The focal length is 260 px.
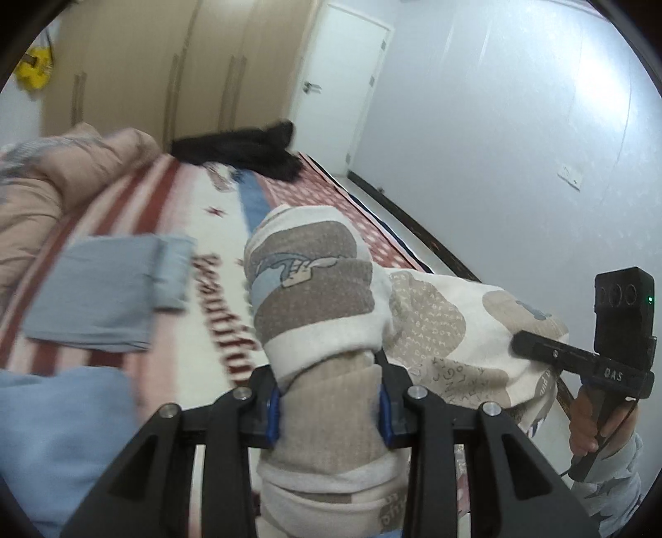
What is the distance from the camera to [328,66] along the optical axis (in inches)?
73.92

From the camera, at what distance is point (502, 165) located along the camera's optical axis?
1.268 meters

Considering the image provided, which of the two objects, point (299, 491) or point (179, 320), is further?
point (179, 320)

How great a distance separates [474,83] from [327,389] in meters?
2.173

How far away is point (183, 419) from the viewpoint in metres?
0.066

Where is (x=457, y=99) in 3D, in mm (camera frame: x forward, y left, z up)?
(1412, -996, 1386)

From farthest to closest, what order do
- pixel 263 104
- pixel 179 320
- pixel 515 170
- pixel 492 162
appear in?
1. pixel 263 104
2. pixel 492 162
3. pixel 515 170
4. pixel 179 320

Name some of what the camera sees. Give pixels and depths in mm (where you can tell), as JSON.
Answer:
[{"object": "blue cloth", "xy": [54, 435]}, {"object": "black garment", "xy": [248, 153], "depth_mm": 823}, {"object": "pink quilt", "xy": [62, 178]}, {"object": "folded grey-blue garment", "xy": [104, 290]}]

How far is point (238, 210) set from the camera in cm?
60.7

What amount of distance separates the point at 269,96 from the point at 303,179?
122.1 cm

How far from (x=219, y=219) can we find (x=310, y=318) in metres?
0.550

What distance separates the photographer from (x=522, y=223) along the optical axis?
123.5 centimetres

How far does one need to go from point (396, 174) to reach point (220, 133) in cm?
177.3

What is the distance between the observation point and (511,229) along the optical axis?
4.316 feet

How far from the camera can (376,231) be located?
686mm

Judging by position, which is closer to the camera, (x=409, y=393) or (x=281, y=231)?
(x=409, y=393)

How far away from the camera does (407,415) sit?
7.2 centimetres

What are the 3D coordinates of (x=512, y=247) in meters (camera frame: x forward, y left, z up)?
(1.331, -1.194, 0.202)
